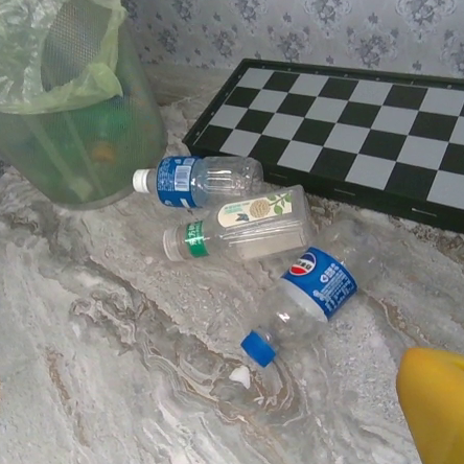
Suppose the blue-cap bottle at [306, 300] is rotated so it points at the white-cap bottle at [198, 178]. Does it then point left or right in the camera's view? left
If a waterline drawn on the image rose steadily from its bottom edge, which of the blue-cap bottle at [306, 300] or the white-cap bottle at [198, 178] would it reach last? the white-cap bottle
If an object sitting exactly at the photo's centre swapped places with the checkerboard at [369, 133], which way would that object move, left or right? right
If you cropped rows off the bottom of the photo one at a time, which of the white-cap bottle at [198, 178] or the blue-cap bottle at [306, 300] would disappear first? the blue-cap bottle
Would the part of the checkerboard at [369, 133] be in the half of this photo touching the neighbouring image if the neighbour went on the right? yes
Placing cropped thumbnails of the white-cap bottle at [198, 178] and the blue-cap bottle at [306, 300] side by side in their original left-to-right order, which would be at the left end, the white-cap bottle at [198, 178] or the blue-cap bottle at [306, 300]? the white-cap bottle
